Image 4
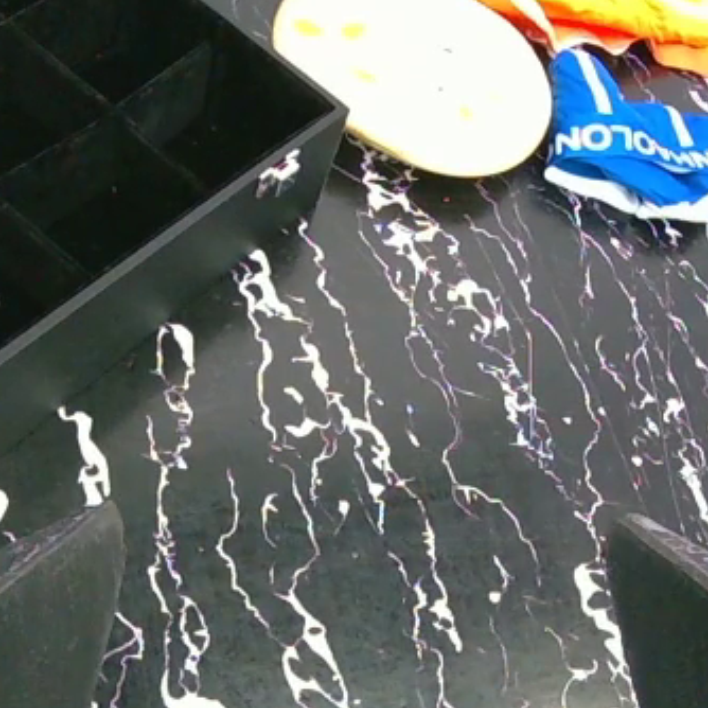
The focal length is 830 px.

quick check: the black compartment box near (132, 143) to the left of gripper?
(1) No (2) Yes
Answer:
(2)
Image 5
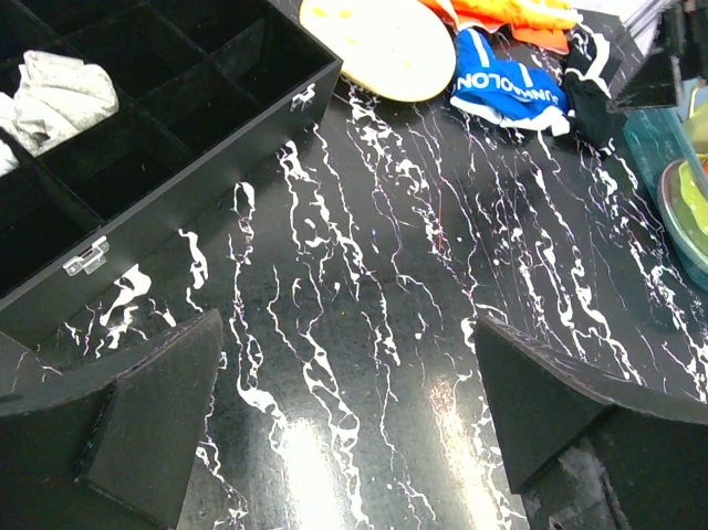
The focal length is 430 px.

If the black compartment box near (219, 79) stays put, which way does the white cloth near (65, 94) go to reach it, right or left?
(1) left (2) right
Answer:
(2)
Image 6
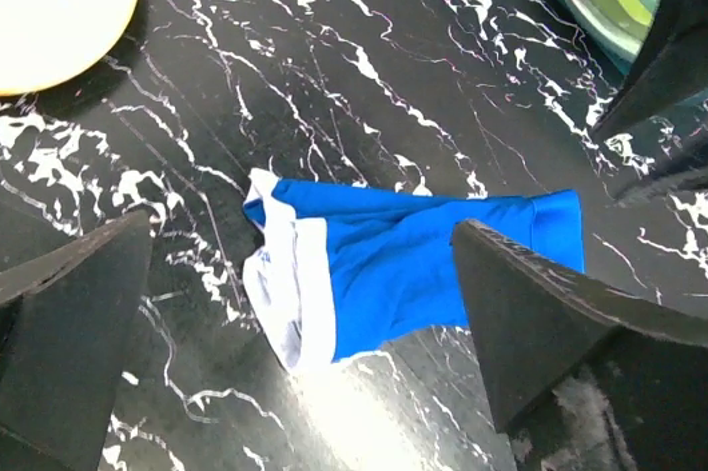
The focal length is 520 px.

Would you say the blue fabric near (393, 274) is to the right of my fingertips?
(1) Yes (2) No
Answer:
(1)
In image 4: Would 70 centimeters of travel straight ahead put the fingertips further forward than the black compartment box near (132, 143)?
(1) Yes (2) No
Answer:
(1)
